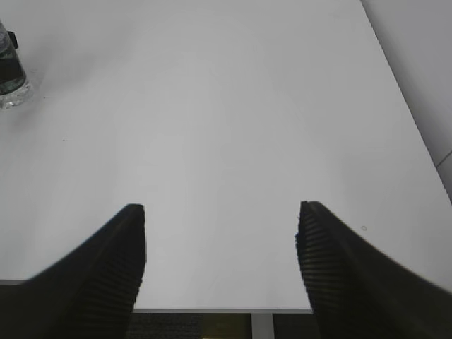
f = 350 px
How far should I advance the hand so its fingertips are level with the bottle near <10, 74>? ~328 mm
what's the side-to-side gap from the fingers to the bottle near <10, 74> left: 249 mm
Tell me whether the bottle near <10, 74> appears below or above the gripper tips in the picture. above
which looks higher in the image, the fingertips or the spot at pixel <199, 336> the fingertips
